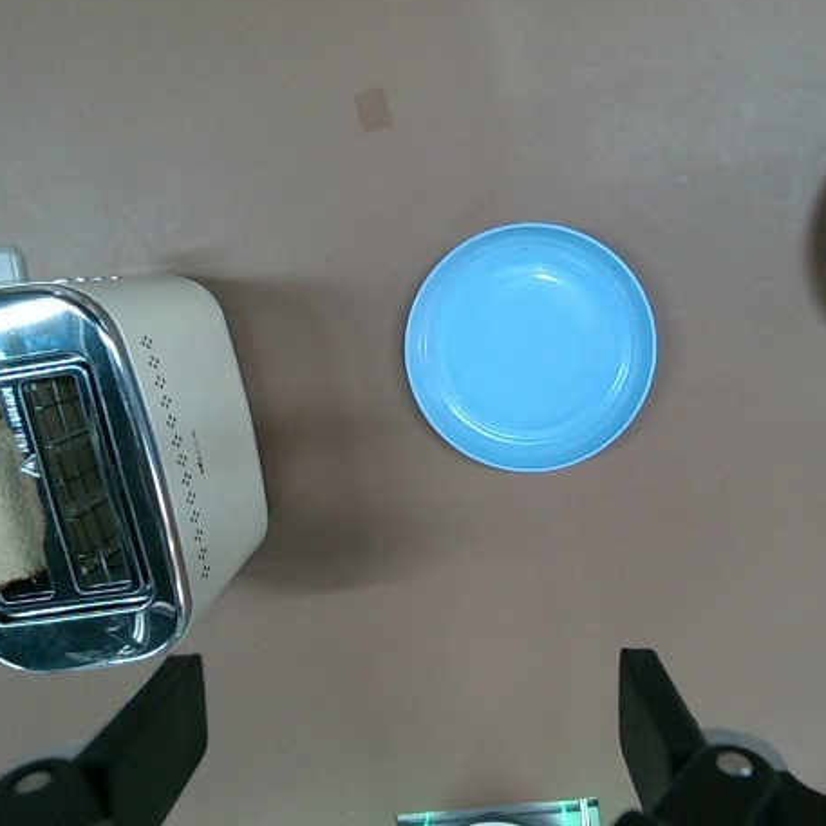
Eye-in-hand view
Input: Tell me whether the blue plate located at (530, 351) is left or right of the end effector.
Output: Right, judging by the image.
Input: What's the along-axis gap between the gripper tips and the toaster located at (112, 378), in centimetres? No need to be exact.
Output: That'd be 26 centimetres.
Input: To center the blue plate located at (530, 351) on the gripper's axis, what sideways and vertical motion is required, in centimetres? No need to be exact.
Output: It's 7 centimetres to the right and 7 centimetres up.
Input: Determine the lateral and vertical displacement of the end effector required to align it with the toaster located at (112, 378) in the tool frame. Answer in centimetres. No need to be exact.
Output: To center the toaster located at (112, 378) on the tool axis, the gripper moves 20 centimetres to the left and 5 centimetres up.
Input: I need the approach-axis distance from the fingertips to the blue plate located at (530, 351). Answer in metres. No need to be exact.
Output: Around 0.42 metres to go.
